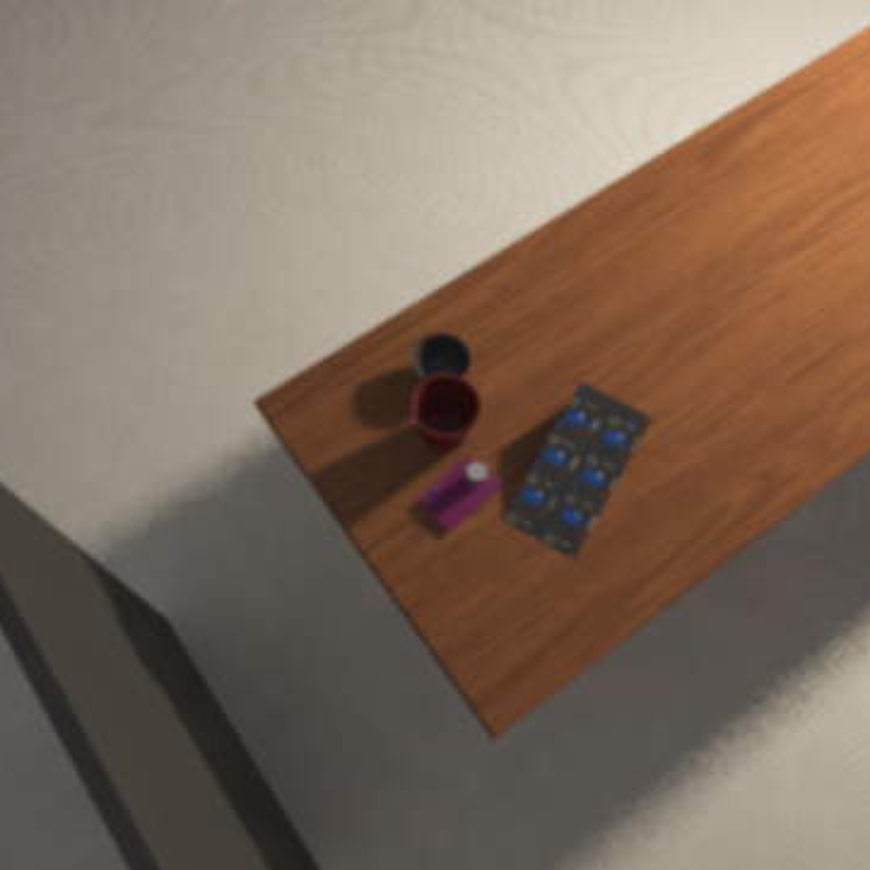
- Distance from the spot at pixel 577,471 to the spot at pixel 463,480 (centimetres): 15.1 cm
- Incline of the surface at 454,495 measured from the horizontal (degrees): 1 degree
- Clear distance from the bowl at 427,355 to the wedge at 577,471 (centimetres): 14.1 cm
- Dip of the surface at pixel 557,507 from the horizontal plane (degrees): 16 degrees
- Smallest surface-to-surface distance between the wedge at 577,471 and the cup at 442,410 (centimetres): 9.6 cm
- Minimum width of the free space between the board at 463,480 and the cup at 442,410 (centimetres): 1.8 cm
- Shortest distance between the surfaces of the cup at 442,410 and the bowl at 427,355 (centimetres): 1.4 cm
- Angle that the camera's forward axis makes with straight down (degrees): 24 degrees
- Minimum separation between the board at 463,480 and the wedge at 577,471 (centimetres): 2.6 cm
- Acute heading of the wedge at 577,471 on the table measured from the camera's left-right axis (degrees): 60 degrees
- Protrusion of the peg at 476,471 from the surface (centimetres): 2.8 cm
